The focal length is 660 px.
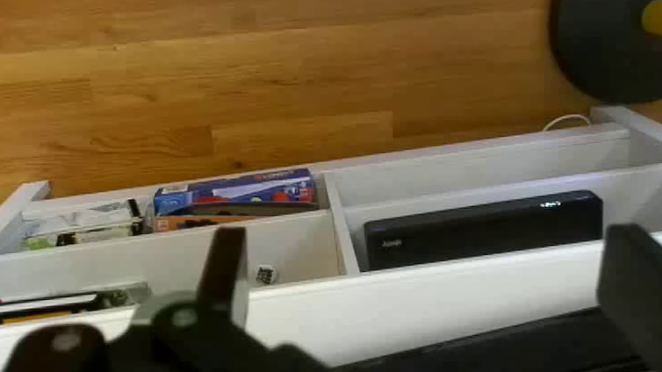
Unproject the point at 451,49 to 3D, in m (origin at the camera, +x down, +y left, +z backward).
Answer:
(-0.261, -0.230, -1.272)

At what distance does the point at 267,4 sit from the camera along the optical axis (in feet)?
3.974

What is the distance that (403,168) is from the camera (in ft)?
3.759

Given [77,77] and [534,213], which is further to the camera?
[77,77]

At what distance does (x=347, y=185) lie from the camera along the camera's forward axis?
114.3cm

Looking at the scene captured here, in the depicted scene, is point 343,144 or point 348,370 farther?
point 343,144

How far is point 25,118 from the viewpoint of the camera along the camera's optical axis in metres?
1.245

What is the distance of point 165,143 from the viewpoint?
4.240 feet

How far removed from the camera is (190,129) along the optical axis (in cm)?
128.7

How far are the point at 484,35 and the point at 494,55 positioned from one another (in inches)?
1.74

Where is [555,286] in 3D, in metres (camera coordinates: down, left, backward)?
(0.110, -0.243, -0.735)

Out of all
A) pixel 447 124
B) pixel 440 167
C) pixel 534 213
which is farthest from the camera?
pixel 447 124

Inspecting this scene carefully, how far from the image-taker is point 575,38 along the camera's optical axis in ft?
4.097

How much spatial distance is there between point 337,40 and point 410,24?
14.0 centimetres

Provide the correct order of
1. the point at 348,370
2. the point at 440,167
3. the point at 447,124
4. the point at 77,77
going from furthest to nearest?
the point at 447,124, the point at 77,77, the point at 440,167, the point at 348,370

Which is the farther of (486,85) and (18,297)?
(486,85)

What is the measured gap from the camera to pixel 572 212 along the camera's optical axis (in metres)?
0.991

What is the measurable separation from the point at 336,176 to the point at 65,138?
1.797 ft

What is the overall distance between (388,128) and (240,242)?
1.189 meters

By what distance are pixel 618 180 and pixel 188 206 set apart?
677 millimetres

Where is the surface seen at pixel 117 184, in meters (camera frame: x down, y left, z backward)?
(-0.004, 0.430, -1.313)

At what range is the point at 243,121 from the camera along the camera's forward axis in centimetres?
129.0

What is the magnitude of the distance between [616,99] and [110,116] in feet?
3.204
